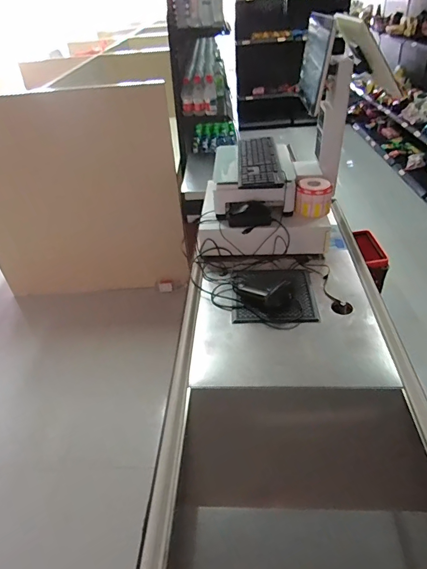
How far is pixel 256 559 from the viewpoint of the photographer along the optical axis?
27.05 inches

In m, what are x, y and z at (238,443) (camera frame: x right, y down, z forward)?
(0.097, 0.615, 1.489)

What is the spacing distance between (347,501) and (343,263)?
2.883 feet

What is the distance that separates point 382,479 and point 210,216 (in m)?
1.105

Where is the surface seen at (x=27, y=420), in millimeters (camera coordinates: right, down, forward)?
(-960, 706, 1991)

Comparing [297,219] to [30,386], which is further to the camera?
[30,386]

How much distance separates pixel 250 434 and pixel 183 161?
1375 mm

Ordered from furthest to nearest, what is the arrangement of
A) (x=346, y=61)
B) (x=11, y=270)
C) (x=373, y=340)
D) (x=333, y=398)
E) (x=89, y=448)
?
(x=11, y=270), (x=89, y=448), (x=333, y=398), (x=346, y=61), (x=373, y=340)

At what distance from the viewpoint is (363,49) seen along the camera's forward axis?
104.3 centimetres

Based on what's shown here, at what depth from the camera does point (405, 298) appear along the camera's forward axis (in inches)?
87.54

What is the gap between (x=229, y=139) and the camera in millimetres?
2778

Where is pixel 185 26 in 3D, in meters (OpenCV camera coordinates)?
(-0.129, -1.211, 1.814)

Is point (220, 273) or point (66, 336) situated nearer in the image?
point (220, 273)

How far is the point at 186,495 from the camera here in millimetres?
855

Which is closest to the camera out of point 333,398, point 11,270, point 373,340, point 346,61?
point 373,340

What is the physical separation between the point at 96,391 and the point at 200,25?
1.940 meters

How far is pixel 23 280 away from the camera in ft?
8.086

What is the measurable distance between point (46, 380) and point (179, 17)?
1.945 m

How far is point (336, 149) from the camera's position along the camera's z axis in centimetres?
121.1

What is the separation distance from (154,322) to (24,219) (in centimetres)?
101.4

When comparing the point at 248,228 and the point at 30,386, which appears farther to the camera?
the point at 30,386

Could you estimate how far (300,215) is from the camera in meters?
1.241

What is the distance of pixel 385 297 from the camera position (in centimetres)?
228.3
